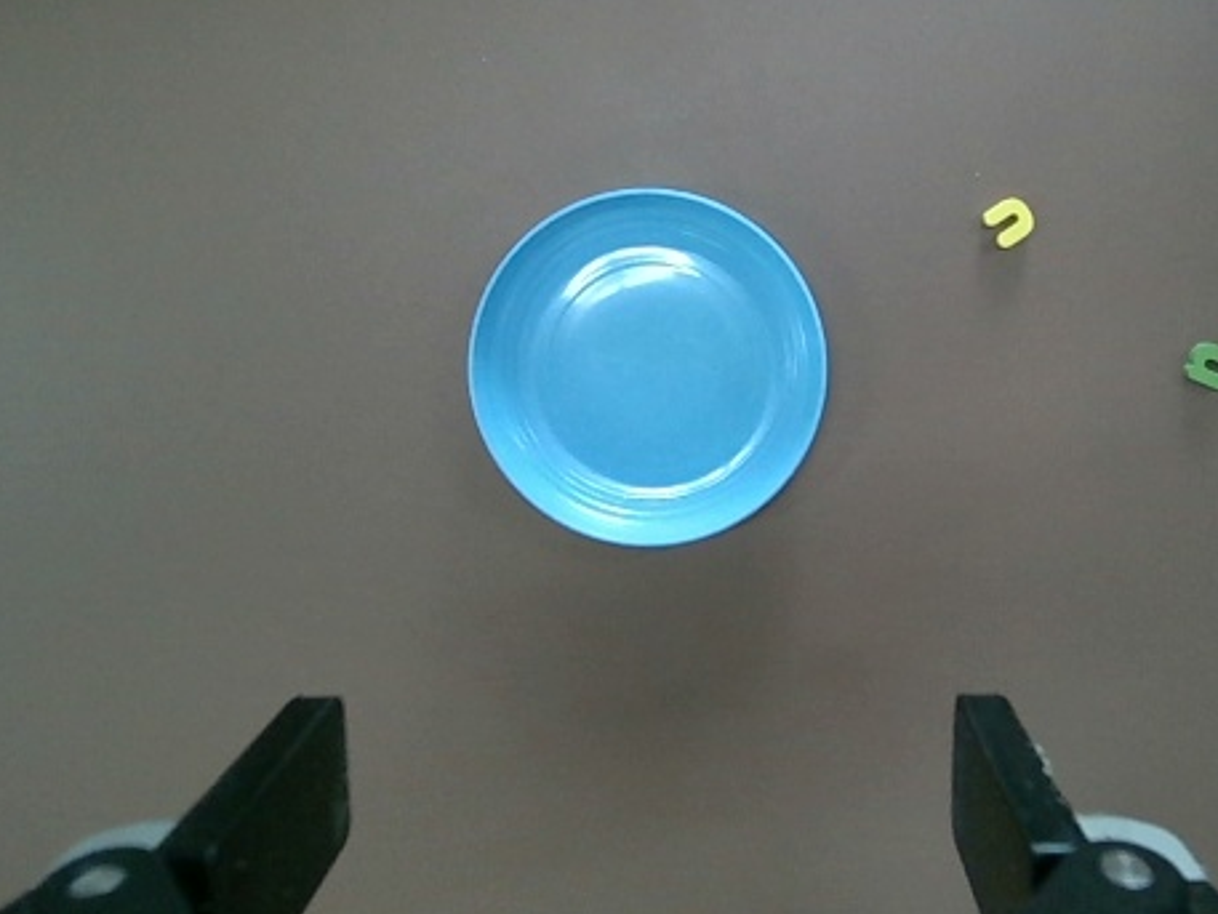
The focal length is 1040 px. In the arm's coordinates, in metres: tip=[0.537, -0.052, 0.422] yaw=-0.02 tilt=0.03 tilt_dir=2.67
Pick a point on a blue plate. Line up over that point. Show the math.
Blue plate: at (646, 369)
Going straight down, the gripper lands at: (722, 384)
Error right in the picture ≈ -0.043 m
Error up in the picture ≈ 0.009 m
Picture right, in the arm's axes = (cos(yaw), sin(yaw)) = (cos(-0.02), sin(-0.02)) = (1.000, -0.020)
Picture up, in the arm's axes = (-sin(yaw), cos(yaw)) = (0.020, 1.000)
Move = error right × picture right + error up × picture up = -0.043 × (1.000, -0.020) + 0.009 × (0.020, 1.000) = (-0.043, 0.010) m
New position = tip + move = (0.537, -0.052) + (-0.043, 0.010) = (0.494, -0.042) m
Length of the move = √((-0.043)² + 0.010²) = 0.044 m
Lined up to begin with (within 0.02 m)? 0.044 ≥ 0.02, so no
